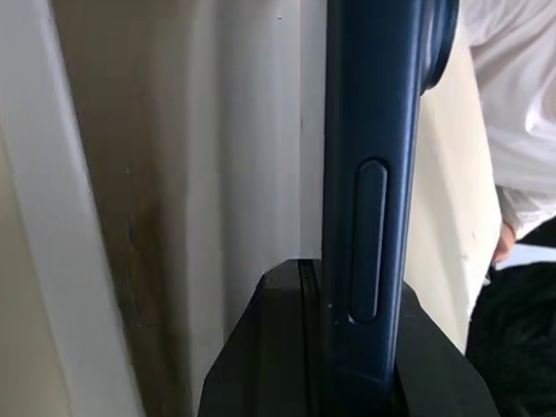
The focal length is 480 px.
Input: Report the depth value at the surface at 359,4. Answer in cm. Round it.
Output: 5 centimetres
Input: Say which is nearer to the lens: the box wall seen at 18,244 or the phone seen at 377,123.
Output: the phone
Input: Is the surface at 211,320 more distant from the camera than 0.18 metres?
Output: no
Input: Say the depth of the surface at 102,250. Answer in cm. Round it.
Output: 8 centimetres
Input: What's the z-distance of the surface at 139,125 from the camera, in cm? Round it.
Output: 10 centimetres
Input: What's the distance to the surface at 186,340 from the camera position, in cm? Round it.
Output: 9 centimetres
